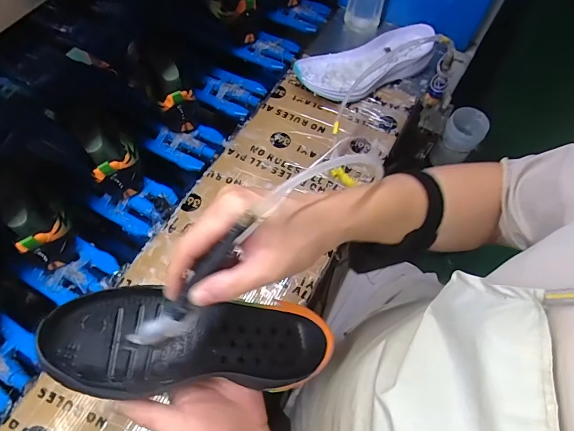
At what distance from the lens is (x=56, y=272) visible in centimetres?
55.1

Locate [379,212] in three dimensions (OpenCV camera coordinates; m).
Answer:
(0.080, -0.002, 0.324)

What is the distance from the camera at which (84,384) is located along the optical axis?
294mm

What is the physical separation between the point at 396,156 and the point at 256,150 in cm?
34.6

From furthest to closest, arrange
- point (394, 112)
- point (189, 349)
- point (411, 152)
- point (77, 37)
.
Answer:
point (77, 37)
point (411, 152)
point (394, 112)
point (189, 349)

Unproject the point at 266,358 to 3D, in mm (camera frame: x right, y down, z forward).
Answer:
(-21, 141, 369)

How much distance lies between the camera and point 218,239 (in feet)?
0.86

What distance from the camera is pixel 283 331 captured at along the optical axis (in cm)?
38.9

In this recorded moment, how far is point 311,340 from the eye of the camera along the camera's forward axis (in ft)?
1.25

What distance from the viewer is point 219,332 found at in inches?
14.46

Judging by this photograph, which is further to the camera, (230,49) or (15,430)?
(230,49)

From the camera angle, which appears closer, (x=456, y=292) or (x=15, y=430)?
(x=456, y=292)

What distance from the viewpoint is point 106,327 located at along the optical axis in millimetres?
331

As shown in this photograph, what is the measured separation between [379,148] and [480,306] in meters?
0.41

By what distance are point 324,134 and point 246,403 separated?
441mm

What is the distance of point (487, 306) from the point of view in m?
0.26

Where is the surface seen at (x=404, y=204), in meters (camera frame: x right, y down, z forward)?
(0.103, -0.010, 0.331)

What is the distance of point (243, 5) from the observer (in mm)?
715

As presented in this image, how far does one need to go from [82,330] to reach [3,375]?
27.4cm

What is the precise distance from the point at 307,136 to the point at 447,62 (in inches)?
10.24

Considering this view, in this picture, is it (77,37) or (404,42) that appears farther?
(77,37)

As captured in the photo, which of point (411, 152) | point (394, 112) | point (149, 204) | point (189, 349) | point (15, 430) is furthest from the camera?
point (411, 152)

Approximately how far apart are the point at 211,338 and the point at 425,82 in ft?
2.01
